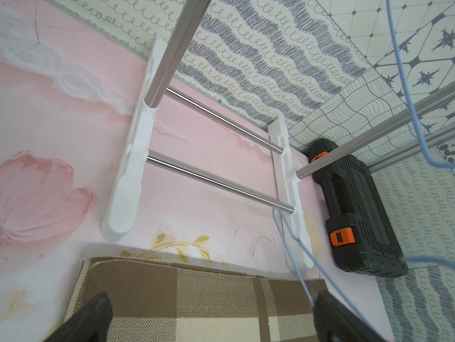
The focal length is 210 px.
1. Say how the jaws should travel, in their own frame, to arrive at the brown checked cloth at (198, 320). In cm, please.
The fingertips will meet the brown checked cloth at (198, 320) after a gripper-frame move of 1.8 centimetres to the left, 18.7 centimetres down and 10.8 centimetres forward.
